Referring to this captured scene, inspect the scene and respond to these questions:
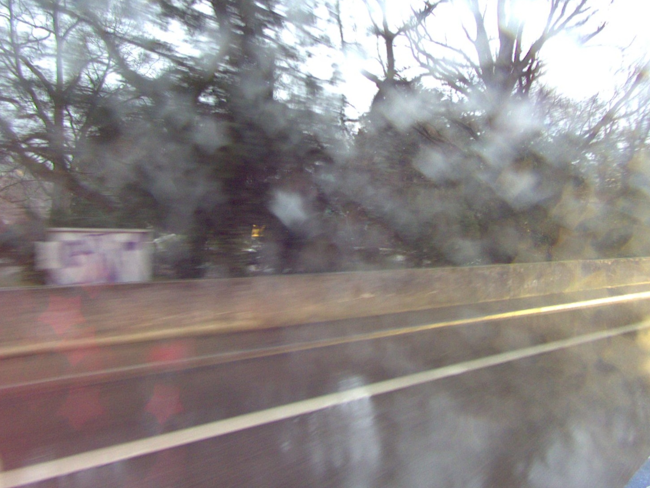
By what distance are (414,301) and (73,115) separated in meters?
6.79

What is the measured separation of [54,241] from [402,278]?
596 centimetres

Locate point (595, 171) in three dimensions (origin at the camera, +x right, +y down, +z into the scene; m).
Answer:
(11.72, -3.02, 19.62)

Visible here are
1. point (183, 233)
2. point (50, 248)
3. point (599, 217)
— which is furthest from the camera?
point (599, 217)

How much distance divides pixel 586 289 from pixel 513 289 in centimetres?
300

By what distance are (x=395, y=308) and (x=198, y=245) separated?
389 centimetres

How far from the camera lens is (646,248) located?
1811 centimetres

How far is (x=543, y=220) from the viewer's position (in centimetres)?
1344

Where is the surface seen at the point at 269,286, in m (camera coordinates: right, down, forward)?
(-0.89, 0.66, 7.02)

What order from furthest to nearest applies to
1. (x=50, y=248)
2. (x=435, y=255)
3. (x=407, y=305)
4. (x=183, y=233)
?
1. (x=435, y=255)
2. (x=407, y=305)
3. (x=183, y=233)
4. (x=50, y=248)

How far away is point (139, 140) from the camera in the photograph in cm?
711

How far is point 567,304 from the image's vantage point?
33.6ft

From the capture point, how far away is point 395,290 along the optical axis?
863 centimetres

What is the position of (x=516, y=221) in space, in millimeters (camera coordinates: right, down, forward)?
(5493, -616, 12935)

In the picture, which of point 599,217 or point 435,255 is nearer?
point 435,255

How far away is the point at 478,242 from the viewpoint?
1145 centimetres

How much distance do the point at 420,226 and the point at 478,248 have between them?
186 centimetres

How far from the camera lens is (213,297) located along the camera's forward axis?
6.54 m

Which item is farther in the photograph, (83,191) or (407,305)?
(83,191)

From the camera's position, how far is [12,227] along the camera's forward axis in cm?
1092

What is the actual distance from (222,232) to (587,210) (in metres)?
13.1

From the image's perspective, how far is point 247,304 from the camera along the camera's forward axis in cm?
681

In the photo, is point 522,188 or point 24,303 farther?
point 522,188
